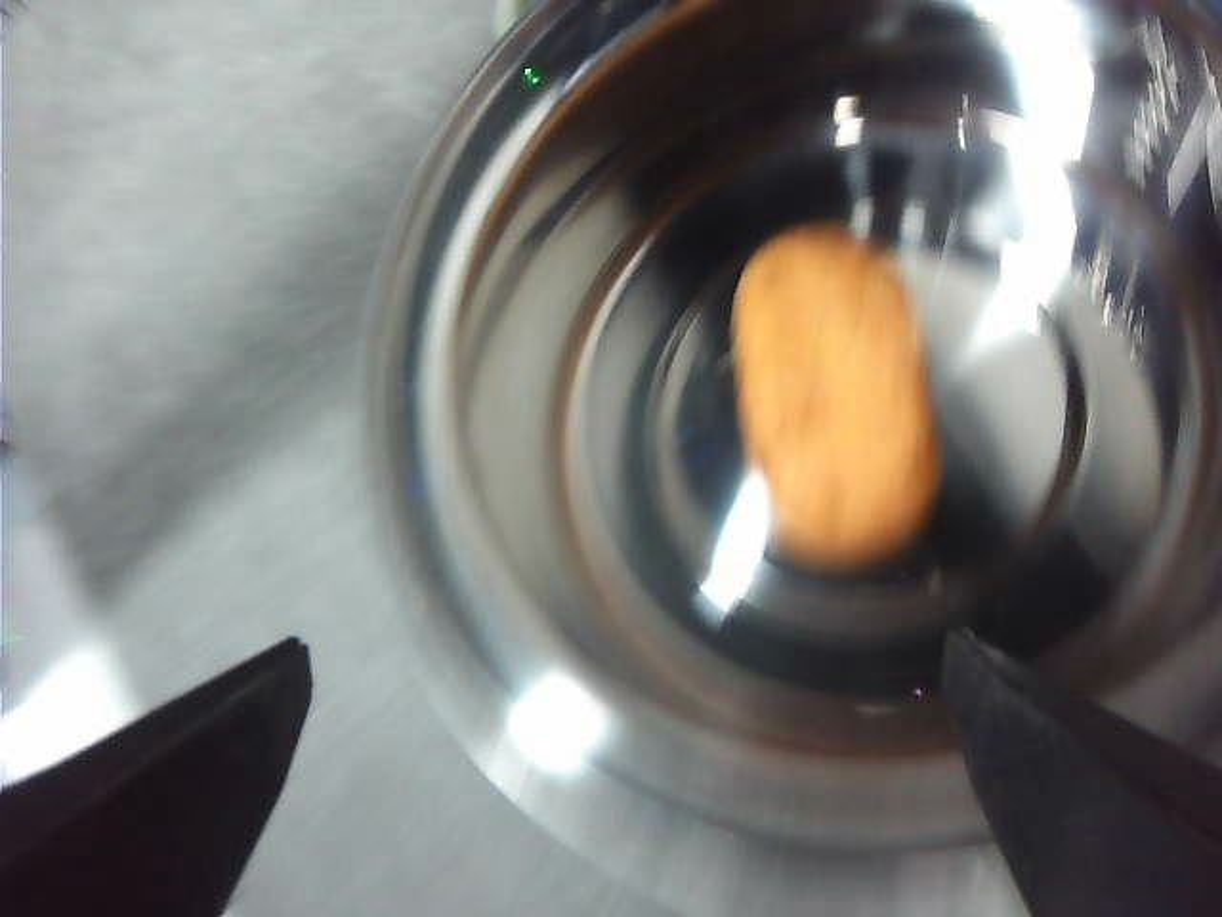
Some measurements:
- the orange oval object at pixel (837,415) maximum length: 0.10 m
